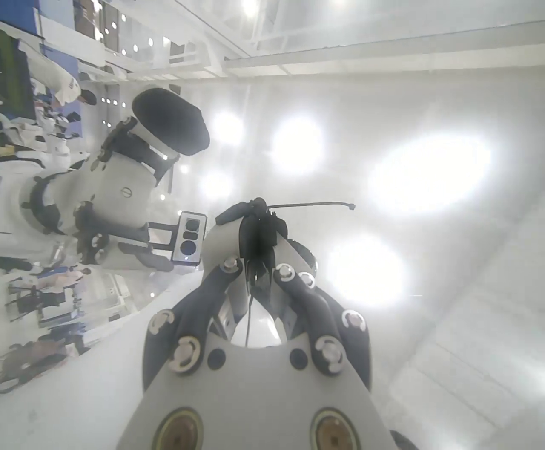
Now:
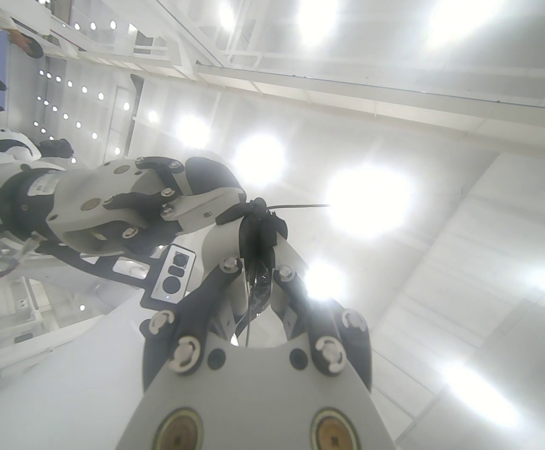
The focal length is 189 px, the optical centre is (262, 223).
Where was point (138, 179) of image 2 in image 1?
moved
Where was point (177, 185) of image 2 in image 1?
moved
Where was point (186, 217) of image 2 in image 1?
moved
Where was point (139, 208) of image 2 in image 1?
moved
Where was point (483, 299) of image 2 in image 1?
out of view
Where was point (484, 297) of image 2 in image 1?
out of view
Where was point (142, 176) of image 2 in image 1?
moved
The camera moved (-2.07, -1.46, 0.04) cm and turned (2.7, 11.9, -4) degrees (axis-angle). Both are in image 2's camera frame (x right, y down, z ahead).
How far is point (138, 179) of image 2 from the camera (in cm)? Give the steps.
Match in image 1: it moved, so can't triangulate
Depth by eye ≈ 15.7 cm
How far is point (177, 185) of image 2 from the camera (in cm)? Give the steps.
Match in image 1: it moved, so can't triangulate
Depth by eye ≈ 17.1 cm
